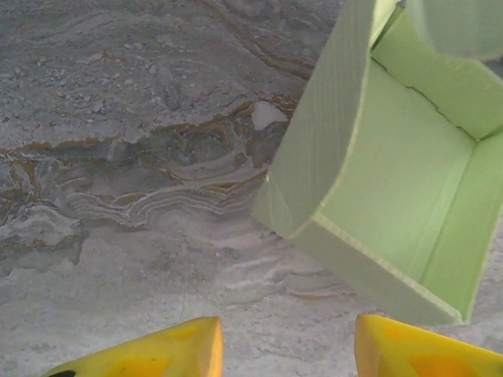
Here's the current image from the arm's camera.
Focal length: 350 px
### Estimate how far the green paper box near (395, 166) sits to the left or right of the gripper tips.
It comes to 7.1 cm to the right.

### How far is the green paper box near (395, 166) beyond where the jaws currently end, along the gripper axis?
Something like 15.1 cm.

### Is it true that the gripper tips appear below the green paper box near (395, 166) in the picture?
Yes.

